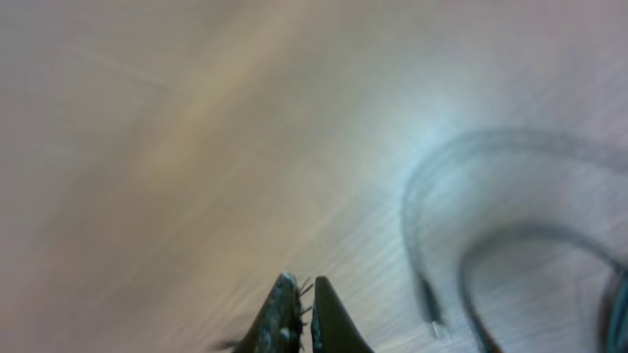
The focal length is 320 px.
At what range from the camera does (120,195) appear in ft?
1.443

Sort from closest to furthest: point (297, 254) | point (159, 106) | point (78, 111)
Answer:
point (297, 254), point (78, 111), point (159, 106)

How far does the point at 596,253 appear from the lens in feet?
0.718

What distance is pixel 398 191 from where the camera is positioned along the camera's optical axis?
0.279 meters

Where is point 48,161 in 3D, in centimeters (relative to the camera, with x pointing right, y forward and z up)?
(-33.2, 39.8, 1.7)

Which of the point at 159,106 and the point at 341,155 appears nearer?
the point at 341,155

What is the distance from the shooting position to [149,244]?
409 millimetres

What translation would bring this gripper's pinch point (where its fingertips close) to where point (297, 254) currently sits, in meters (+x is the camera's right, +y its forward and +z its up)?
(-0.013, 0.223, -0.044)

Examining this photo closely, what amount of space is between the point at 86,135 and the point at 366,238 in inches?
14.46

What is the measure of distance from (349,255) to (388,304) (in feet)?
0.173

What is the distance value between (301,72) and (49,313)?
21.46 inches

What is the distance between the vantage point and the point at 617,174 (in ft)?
0.710

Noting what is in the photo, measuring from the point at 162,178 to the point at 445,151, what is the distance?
0.335m

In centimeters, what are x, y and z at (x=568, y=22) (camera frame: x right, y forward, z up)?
(19.0, 23.3, 11.3)

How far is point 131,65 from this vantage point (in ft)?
1.158

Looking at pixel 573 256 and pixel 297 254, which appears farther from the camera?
pixel 297 254

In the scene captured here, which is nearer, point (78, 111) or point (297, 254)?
point (297, 254)

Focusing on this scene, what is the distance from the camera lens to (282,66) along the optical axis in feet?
1.108

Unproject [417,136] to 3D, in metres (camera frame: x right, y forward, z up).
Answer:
(0.092, 0.274, 0.033)

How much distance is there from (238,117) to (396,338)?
0.272 m

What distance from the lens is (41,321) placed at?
1.661ft

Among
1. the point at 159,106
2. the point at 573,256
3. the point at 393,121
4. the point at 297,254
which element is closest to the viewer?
the point at 573,256

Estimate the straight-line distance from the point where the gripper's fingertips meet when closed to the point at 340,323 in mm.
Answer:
30

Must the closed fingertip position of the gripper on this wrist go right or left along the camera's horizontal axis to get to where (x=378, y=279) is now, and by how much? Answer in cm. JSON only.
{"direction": "right", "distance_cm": 6.0}

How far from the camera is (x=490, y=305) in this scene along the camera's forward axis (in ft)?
0.801

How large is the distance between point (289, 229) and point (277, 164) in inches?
2.72

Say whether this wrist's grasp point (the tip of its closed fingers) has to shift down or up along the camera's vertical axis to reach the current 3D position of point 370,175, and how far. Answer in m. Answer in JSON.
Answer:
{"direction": "up", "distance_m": 0.035}
